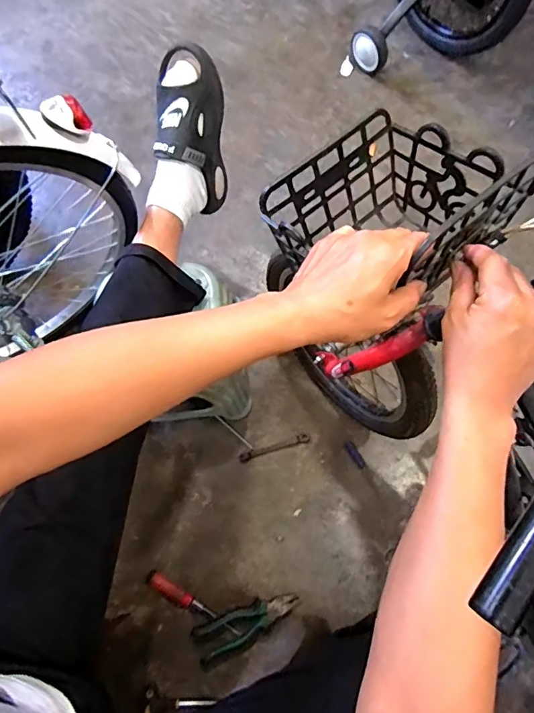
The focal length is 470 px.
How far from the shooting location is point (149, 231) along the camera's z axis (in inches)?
30.16

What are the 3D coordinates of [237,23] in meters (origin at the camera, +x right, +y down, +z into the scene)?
(-0.082, -0.934, 1.311)

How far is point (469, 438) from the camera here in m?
0.360

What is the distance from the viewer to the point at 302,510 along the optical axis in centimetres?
89.4

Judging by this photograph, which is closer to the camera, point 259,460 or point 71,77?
point 259,460

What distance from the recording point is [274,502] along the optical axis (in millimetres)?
895

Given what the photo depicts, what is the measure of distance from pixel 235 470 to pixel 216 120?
2.064ft

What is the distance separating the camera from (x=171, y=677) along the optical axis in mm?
791

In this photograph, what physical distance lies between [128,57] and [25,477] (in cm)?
131.2

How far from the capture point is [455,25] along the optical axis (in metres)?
1.257

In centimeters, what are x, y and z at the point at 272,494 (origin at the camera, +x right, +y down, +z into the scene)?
(1.0, 26.6, 89.9)

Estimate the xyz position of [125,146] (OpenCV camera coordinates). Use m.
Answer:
(-0.361, -0.538, 1.194)

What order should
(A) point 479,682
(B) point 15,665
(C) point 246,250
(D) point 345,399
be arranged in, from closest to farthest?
(A) point 479,682 → (B) point 15,665 → (D) point 345,399 → (C) point 246,250

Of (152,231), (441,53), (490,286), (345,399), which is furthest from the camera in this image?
(441,53)

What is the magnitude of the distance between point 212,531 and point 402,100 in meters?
1.141

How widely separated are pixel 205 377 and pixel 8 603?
38.7 centimetres

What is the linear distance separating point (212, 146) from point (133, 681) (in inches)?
35.70

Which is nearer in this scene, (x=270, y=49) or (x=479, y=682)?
(x=479, y=682)

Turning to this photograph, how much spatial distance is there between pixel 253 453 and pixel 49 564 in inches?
17.63

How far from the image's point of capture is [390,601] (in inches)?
13.77

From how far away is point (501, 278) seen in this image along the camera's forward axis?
1.200ft

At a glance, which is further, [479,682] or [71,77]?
[71,77]

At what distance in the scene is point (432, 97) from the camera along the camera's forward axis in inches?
47.66
